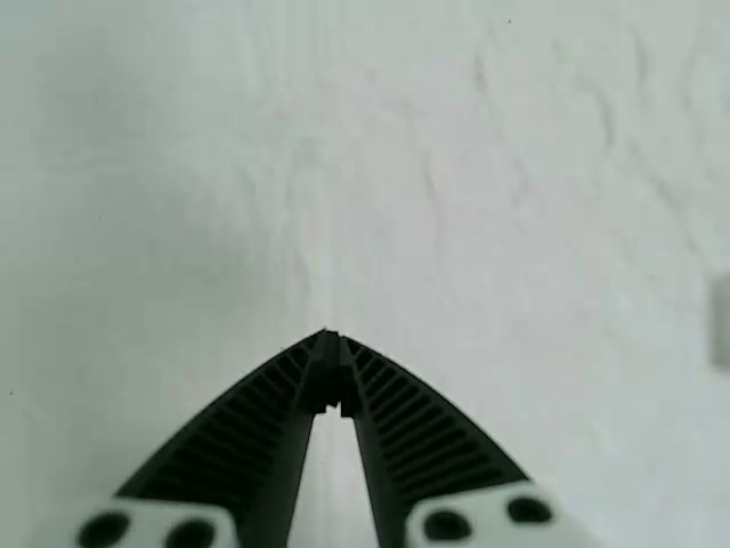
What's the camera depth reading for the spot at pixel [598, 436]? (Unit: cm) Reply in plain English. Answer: Somewhere near 18.1 cm.
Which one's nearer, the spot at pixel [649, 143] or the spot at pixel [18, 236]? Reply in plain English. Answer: Should be the spot at pixel [649, 143].
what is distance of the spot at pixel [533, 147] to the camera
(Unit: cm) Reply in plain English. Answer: Depth: 18.3 cm.
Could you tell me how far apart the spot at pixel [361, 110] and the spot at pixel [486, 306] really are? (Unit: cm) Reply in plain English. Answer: They're about 8.7 cm apart.
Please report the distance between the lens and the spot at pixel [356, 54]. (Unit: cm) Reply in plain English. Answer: It's 19.5 cm away.
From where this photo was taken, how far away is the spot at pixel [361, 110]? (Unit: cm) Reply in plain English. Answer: Looks like 19.5 cm.
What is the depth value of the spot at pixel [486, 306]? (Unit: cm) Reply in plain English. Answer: About 18.7 cm from the camera.
